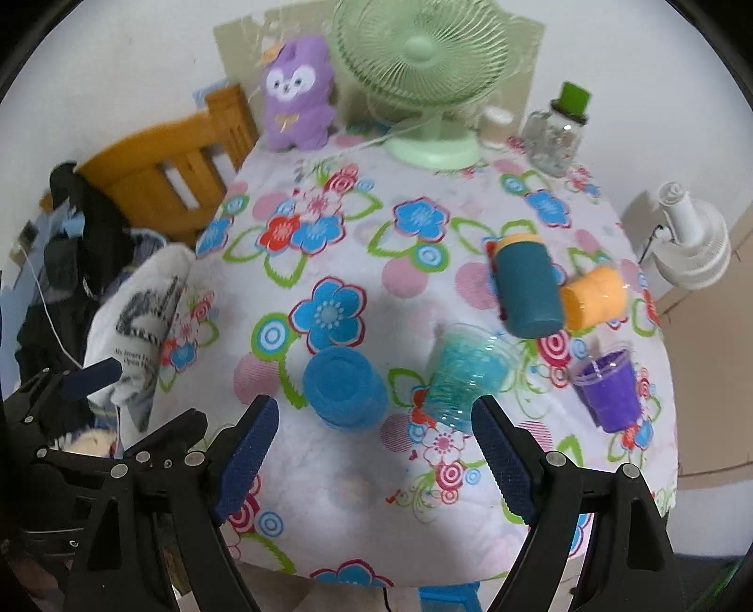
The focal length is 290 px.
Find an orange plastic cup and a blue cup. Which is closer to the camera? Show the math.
Orange plastic cup: at (597, 298), depth ≈ 24.7 cm
Blue cup: at (346, 391), depth ≈ 19.8 cm
Compare the depths: 19.8 < 24.7
Closer to the camera: blue cup
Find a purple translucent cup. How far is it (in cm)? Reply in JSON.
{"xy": [605, 381], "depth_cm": 20.8}
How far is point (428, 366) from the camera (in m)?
0.284
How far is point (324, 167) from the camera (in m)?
0.427
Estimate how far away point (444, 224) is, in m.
0.361
